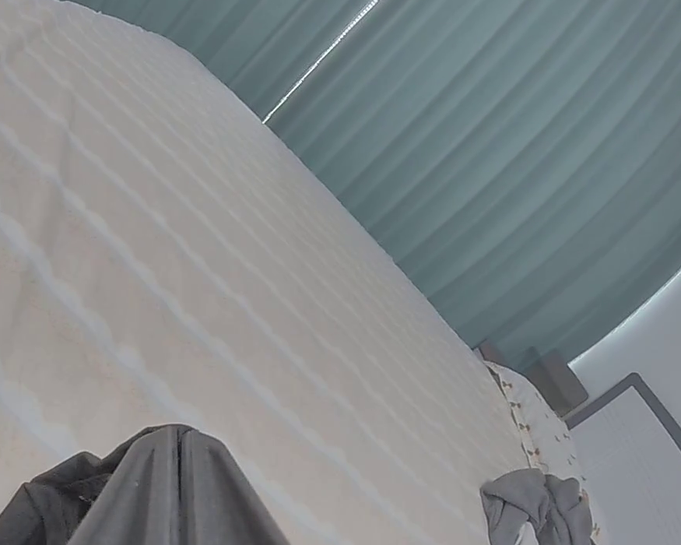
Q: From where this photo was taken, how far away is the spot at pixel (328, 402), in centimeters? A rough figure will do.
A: about 40 cm
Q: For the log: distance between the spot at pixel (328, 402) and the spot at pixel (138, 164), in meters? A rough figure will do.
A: about 0.32 m
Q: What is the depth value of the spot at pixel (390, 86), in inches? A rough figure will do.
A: about 60 in
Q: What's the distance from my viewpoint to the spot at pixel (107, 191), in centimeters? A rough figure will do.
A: about 30 cm
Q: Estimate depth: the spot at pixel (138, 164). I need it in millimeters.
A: about 378 mm
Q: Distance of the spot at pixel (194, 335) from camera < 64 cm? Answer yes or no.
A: yes
